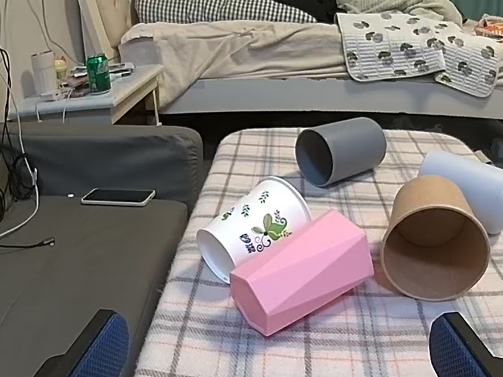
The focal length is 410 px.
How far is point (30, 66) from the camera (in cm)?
111.7
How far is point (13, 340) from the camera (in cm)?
49.6
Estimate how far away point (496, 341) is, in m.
0.27
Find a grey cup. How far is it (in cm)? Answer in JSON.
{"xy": [334, 153], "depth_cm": 44.9}
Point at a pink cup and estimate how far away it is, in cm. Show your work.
Location: (294, 277)
Edge pixels: (283, 240), (322, 305)
Size in pixels = √((322 - 283)² + (305 - 240)²) = 76 px
Real size ≈ 5.4 cm
Depth = focal length · real size / size in pixels = 410 · 5.4 / 76 = 29.1 cm
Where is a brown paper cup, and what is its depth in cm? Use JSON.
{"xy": [433, 248], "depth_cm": 37.0}
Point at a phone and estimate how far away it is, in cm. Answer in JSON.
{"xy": [100, 197], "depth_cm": 85.7}
